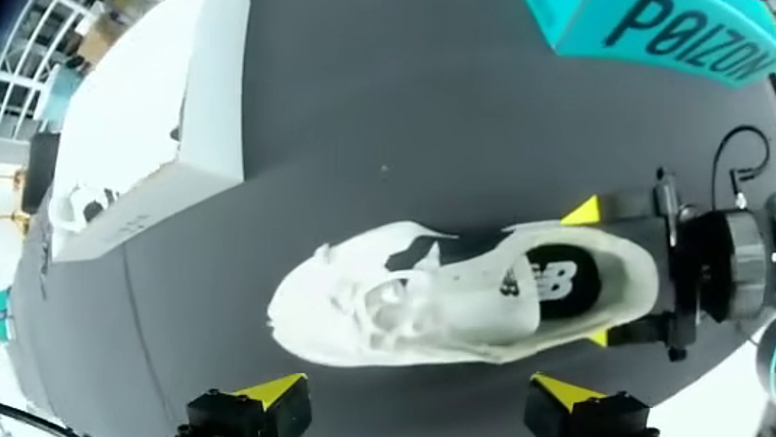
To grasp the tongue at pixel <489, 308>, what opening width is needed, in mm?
approx. 59 mm
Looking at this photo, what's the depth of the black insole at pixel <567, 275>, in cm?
approx. 22.0 cm
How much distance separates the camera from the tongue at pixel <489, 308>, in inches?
approx. 7.0 in
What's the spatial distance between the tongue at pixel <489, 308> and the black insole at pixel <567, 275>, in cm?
approx. 8.6 cm
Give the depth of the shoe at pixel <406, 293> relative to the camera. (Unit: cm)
approx. 18.9 cm
